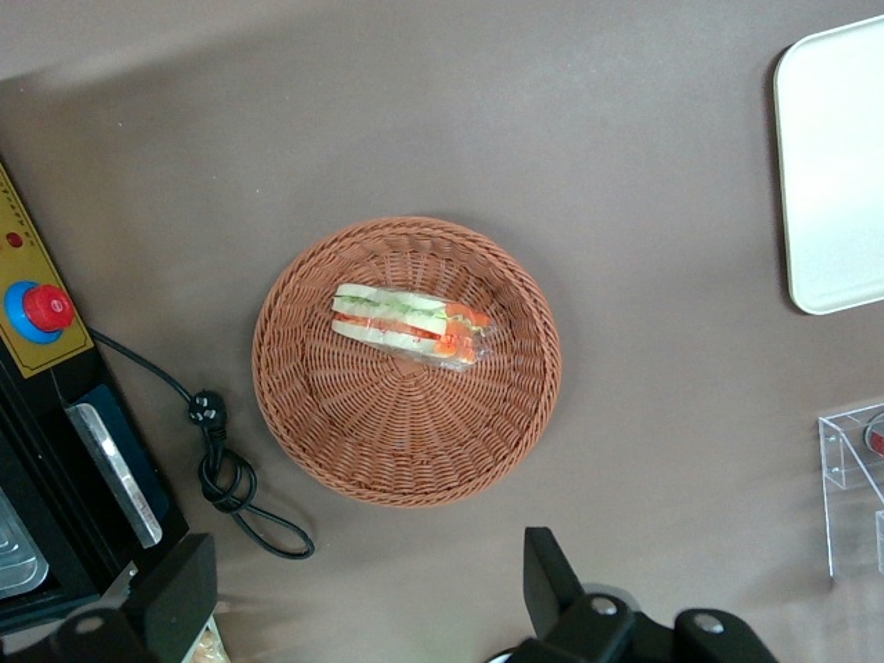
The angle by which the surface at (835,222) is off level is 1 degree.
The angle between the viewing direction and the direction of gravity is 15 degrees.
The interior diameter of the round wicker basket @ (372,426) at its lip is 272 mm.
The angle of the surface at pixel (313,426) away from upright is 36 degrees.
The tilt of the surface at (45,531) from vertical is 88 degrees.
